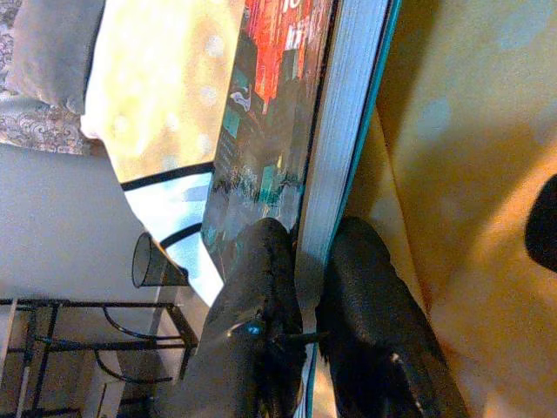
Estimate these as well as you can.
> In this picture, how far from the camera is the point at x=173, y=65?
212 mm.
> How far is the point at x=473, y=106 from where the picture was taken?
83 mm.
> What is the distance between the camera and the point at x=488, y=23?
80 mm.
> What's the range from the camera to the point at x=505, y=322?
81 mm.
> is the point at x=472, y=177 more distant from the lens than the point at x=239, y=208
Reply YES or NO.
NO.
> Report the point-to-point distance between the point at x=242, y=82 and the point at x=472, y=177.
119 mm.
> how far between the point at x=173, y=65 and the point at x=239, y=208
111 mm.
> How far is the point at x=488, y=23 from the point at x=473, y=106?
19 mm.
